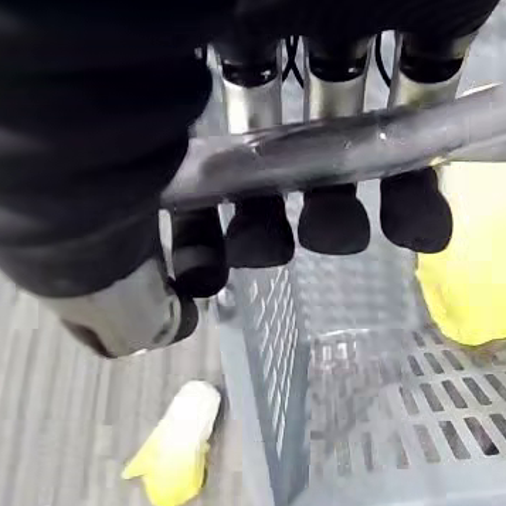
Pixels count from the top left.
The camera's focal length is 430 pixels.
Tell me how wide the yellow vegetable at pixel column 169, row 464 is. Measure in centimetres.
8.9 cm.
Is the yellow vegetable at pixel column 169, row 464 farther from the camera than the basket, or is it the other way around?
The yellow vegetable.
